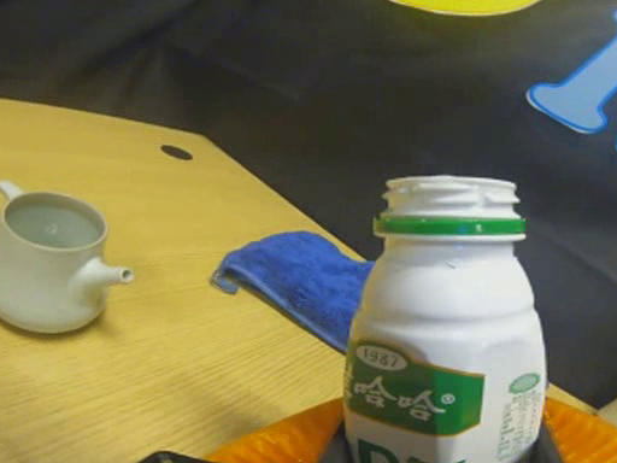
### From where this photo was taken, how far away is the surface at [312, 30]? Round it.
Roughly 56 centimetres from the viewpoint.

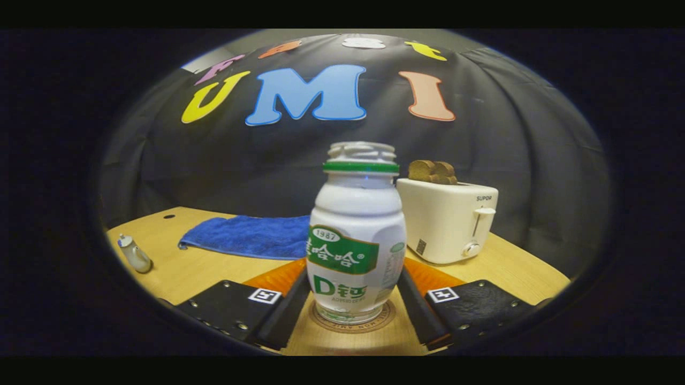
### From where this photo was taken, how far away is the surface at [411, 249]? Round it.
Roughly 29 centimetres from the viewpoint.

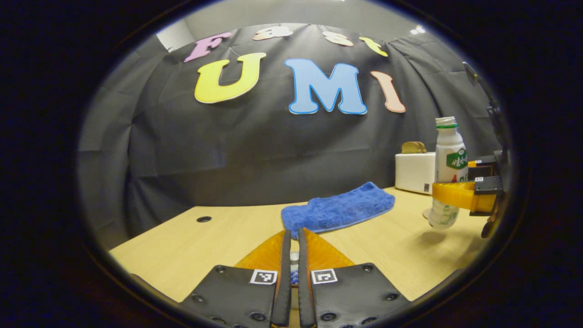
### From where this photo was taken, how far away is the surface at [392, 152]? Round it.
Roughly 58 centimetres from the viewpoint.

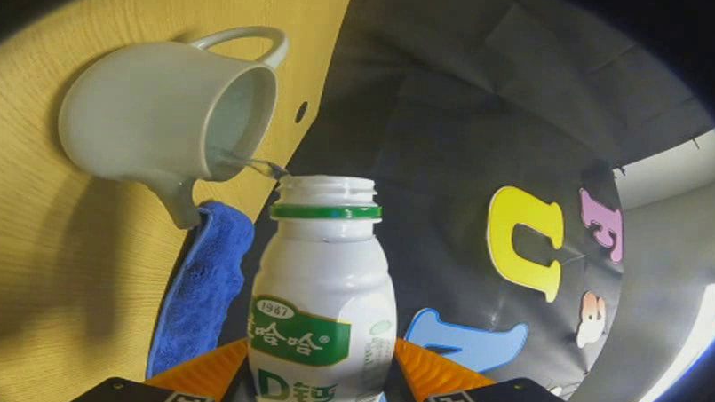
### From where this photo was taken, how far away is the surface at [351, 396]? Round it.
Roughly 8 centimetres from the viewpoint.

